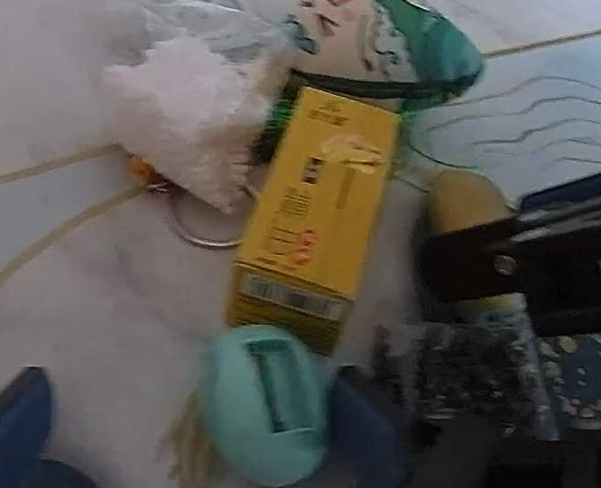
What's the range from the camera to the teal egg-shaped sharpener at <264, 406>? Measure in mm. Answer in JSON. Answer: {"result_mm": 144}
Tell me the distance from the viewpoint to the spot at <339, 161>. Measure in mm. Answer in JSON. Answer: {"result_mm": 186}
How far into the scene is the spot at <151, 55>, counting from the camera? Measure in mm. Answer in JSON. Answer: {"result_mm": 191}
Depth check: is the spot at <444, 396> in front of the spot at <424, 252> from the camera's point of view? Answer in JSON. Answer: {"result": true}
